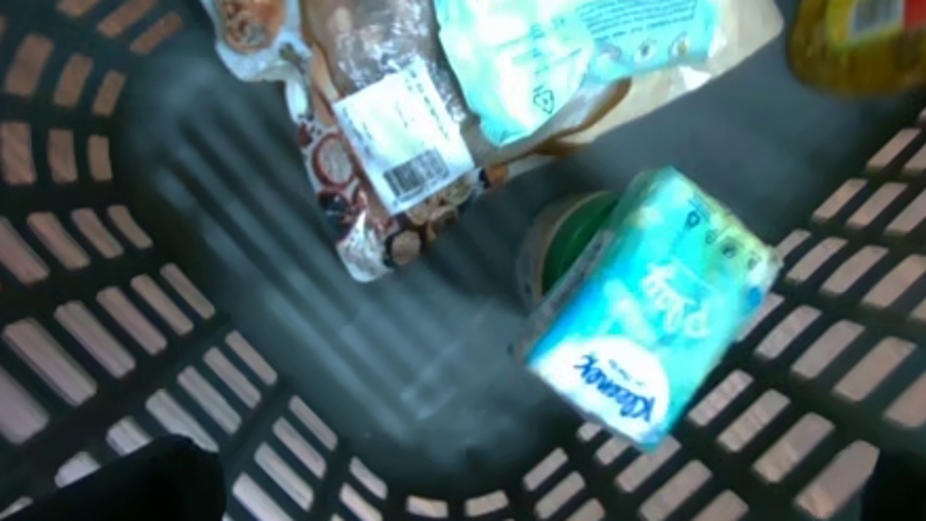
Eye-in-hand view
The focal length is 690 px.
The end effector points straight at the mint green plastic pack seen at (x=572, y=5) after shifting 1 centimeter to the right and 4 centimeters up.
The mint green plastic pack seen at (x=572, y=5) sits 26 centimeters from the camera.
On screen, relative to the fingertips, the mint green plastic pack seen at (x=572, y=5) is higher.
